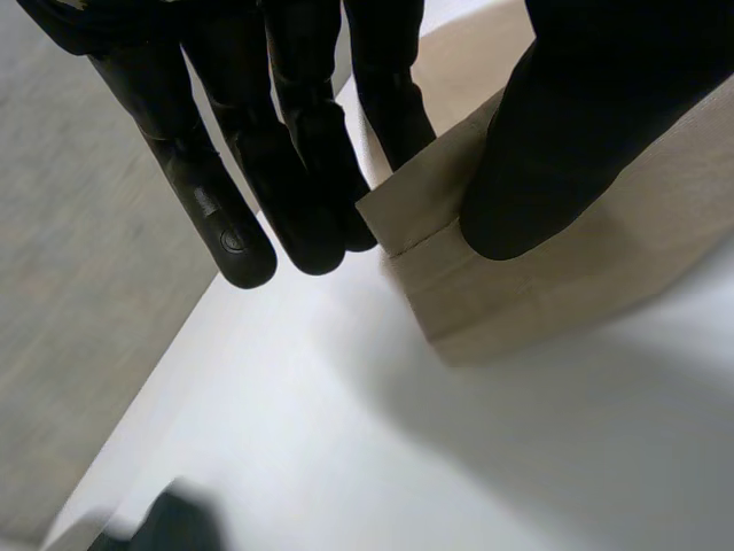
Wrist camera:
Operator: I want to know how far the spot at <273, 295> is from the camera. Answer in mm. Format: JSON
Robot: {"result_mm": 401}
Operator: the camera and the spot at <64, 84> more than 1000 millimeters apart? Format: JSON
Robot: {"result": false}
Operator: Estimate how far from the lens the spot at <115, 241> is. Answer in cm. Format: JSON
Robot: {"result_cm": 49.7}
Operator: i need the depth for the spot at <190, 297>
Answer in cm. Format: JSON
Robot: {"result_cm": 54.7}
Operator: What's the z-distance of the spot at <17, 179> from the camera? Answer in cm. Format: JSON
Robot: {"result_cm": 44.7}
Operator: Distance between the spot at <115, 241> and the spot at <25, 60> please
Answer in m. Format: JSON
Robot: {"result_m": 0.190}
